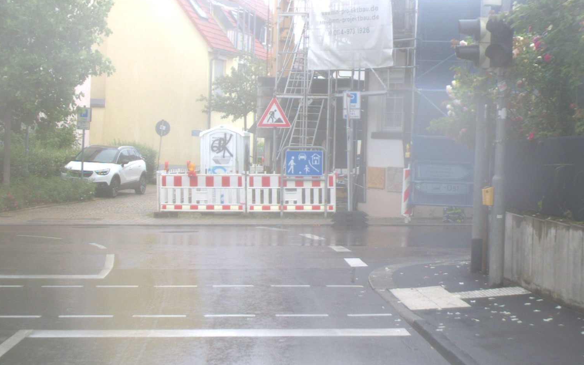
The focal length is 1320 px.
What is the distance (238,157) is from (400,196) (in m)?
4.18

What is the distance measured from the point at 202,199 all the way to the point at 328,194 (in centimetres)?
581

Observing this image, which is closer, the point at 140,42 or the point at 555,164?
the point at 555,164

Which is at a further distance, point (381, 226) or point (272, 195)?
point (272, 195)

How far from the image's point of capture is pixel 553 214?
13.9 meters

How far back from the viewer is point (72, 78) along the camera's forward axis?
119 feet

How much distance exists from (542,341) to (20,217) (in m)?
23.4

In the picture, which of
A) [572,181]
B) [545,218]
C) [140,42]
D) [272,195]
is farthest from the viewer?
[140,42]

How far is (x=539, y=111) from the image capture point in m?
16.3

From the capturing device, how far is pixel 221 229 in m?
31.8

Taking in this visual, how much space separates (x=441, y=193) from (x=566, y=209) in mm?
17202

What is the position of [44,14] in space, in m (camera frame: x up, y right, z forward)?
(4.44, -6.60, 35.12)

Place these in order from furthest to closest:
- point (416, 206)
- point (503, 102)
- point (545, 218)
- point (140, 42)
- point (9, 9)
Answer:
point (140, 42) → point (9, 9) → point (416, 206) → point (503, 102) → point (545, 218)

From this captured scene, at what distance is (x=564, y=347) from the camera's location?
10.2 metres

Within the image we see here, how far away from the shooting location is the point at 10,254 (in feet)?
123

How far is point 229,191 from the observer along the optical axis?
31908 mm

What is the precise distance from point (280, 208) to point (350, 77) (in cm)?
367

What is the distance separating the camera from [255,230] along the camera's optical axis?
31652 millimetres

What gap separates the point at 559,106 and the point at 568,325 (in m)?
4.57

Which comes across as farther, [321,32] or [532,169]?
[321,32]

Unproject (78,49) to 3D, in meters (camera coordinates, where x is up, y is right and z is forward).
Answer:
(3.43, -5.56, 34.30)

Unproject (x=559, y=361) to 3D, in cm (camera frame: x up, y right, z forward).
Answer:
(-126, 190, 943)

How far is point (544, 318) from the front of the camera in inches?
472
